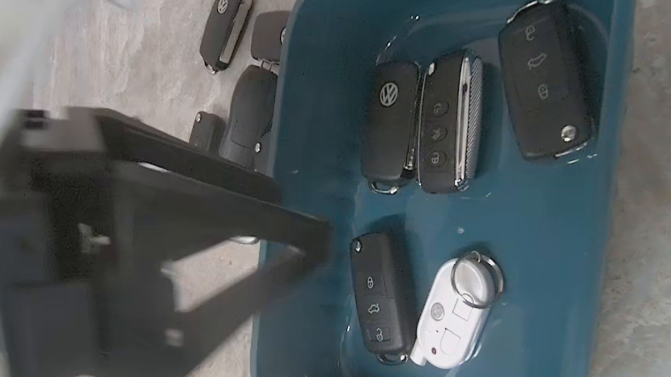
Q1. Measure the smooth black car key located at (453, 85) for me, longest side. Answer in metres. No need to be exact. Answer in JSON.
A1. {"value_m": 0.06}

Q2. Width across the smooth black car key located at (453, 85), please. Answer in metres. No need to be exact. Answer in JSON.
A2. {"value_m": 0.03}

Q3. Where along the depth axis is the black flip key located at (397, 82), counting from the camera (metres)? No need to be exact. Answer in JSON.
A3. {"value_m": 0.26}

Q4. What distance separates the smooth black car key located at (453, 85) from the camera (metres)? No need to be exact. Answer in JSON.
A4. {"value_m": 0.23}

